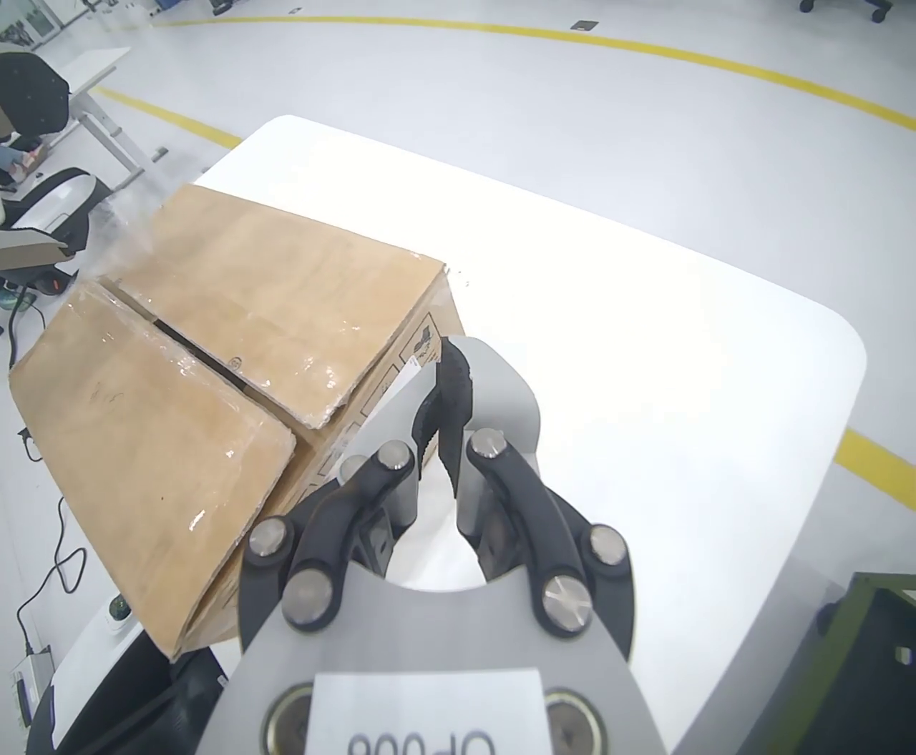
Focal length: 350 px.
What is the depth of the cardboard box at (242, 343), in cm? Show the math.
Actual span ≈ 23.8 cm
Edge pixels: (92, 543), (330, 227)
Apparent span = √((330 − 92)² + (543 − 227)²) = 396 px
Depth = focal length × actual span / apparent span = 350 × 23.8 / 396 = 21.0 cm
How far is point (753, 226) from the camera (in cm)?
101.0
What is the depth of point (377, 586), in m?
0.06
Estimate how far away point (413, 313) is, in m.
0.20
